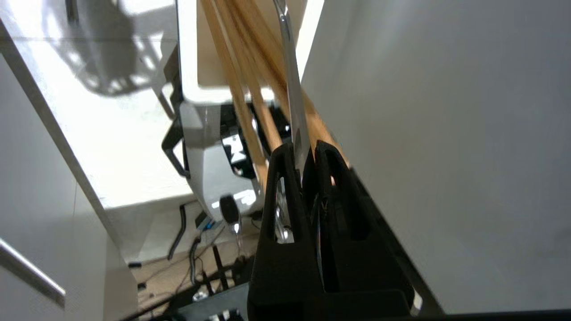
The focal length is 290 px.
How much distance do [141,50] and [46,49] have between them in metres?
0.19

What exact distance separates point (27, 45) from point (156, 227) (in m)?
0.84

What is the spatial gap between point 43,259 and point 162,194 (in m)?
0.56

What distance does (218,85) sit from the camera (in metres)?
0.21

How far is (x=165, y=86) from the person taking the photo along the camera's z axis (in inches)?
31.21

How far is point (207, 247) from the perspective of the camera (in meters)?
1.54

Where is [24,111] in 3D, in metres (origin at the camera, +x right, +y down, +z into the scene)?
(-0.530, -0.109, 0.590)

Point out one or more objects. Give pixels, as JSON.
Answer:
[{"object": "light wooden chopsticks", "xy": [248, 75]}, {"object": "slim silver metal spoon", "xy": [292, 84]}]

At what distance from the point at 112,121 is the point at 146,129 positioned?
9.1cm

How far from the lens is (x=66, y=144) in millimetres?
817

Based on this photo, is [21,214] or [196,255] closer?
[21,214]

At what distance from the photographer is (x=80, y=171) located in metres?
0.90

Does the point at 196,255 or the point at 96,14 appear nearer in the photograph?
the point at 96,14

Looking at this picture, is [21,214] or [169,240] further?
[169,240]

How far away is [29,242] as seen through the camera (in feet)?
1.68

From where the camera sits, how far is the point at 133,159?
3.086 feet

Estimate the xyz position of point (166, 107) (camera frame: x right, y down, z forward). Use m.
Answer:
(-0.343, -0.167, 0.845)

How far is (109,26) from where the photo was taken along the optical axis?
64.1cm
